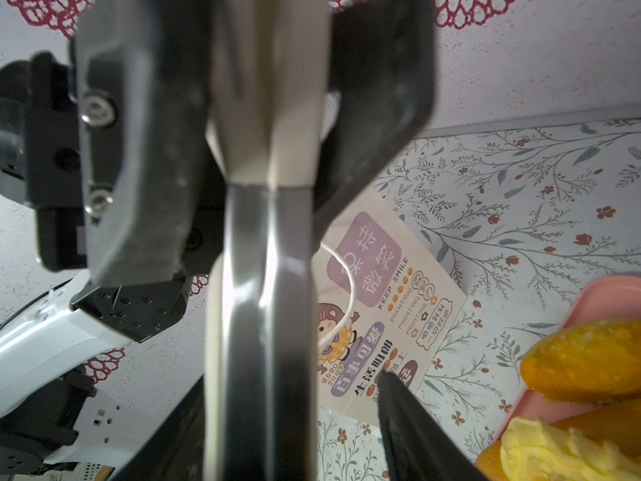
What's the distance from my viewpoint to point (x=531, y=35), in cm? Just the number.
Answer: 41.6
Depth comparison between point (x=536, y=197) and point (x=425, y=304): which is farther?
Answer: point (x=536, y=197)
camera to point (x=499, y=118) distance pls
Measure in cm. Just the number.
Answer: 54.8
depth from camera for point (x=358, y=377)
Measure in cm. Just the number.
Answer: 32.2
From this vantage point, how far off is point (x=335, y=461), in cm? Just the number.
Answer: 42.0
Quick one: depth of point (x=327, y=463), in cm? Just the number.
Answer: 42.7
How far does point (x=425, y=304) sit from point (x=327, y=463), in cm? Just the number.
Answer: 28.4
